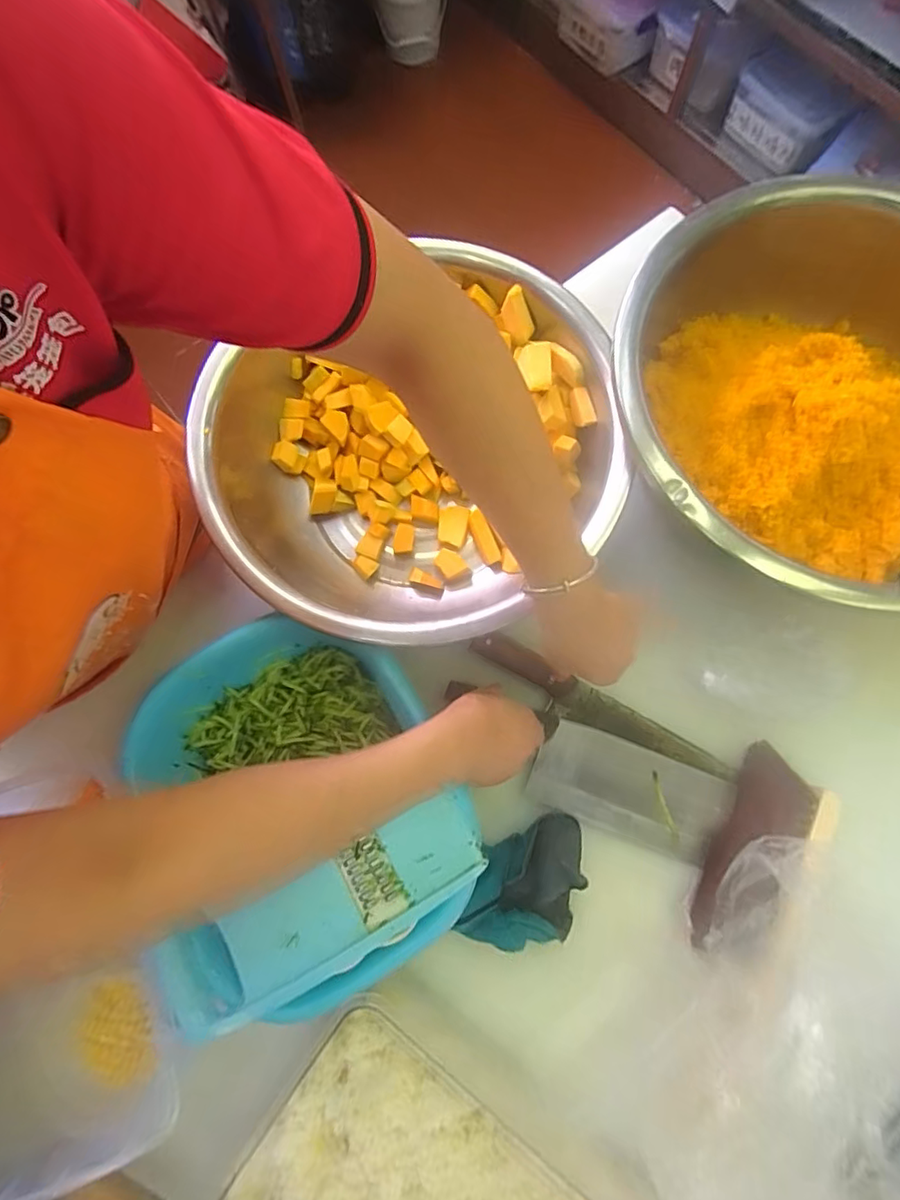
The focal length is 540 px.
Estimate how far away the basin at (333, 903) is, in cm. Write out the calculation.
Edges: (287, 617), (287, 1024)
True size parallel to the image plane ~ 38.7 cm
Size in the image = 1024 - 617 = 407 px
Distance from the camera = focal length * true size / size in the image = 540 * 38.7 / 407 = 51.3 cm
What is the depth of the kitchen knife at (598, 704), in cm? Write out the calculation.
Edges: (476, 638), (729, 784)
True size parallel to the image plane ~ 31.5 cm
Size in the image = sqrt((729 - 476)**2 + (784 - 638)**2) = 292 px
Distance from the camera = focal length * true size / size in the image = 540 * 31.5 / 292 = 58.3 cm
